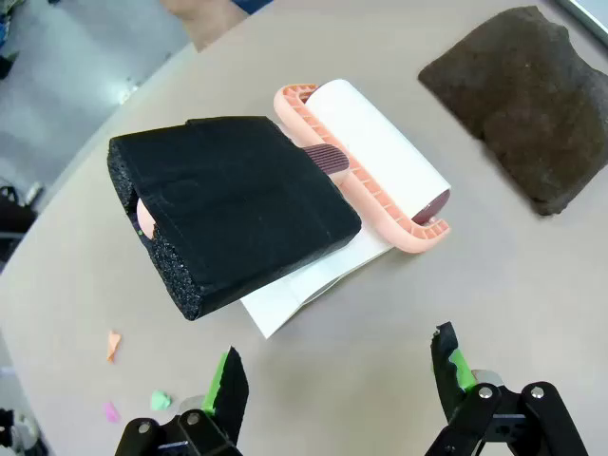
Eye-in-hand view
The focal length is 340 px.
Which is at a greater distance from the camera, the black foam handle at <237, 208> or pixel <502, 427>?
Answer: the black foam handle at <237, 208>
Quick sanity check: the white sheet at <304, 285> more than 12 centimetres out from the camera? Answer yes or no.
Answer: yes
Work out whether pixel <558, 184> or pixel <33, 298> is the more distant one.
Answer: pixel <33, 298>
